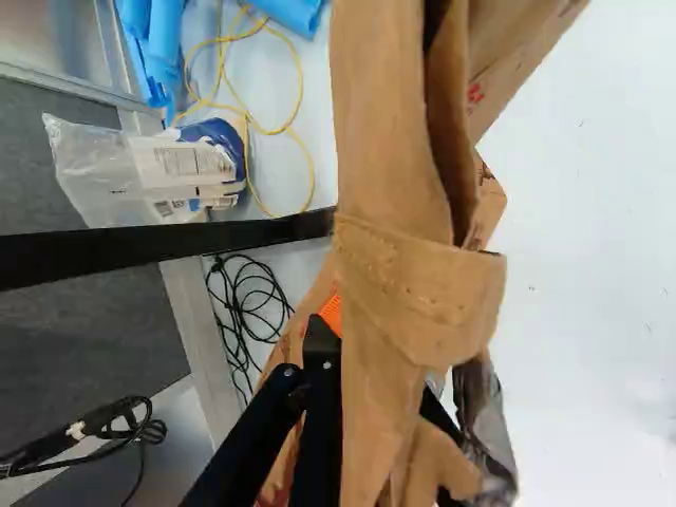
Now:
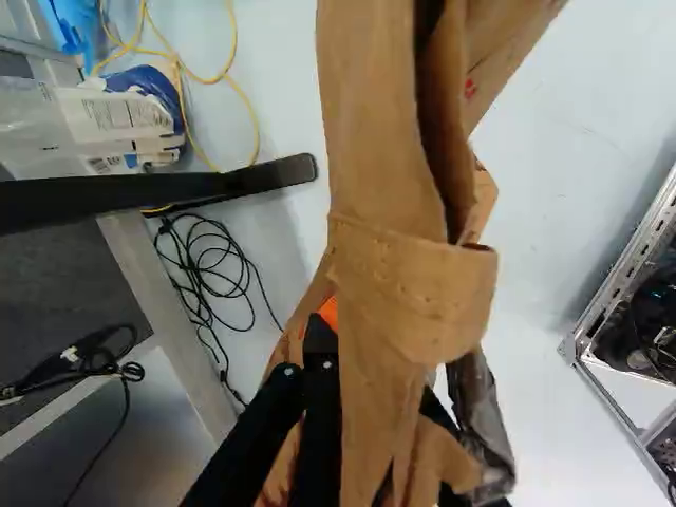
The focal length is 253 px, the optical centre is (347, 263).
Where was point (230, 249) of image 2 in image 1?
[274, 294]
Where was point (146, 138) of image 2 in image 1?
[209, 184]
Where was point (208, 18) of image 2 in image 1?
[277, 75]
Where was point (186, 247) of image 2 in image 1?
[233, 287]
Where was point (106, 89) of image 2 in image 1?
[180, 139]
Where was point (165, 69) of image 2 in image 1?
[234, 121]
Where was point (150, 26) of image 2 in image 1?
[225, 83]
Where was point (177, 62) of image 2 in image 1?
[246, 115]
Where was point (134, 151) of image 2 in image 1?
[197, 196]
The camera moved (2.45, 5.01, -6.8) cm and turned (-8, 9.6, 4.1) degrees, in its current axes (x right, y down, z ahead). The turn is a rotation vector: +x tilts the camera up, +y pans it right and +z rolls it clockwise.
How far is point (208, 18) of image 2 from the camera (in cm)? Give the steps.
In image 1: (277, 75)
Lens distortion: too large to triangulate
Depth by eye ≈ 58.5 cm
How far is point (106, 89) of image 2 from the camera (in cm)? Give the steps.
In image 1: (180, 139)
Lens distortion: too large to triangulate
Depth by eye ≈ 57.2 cm
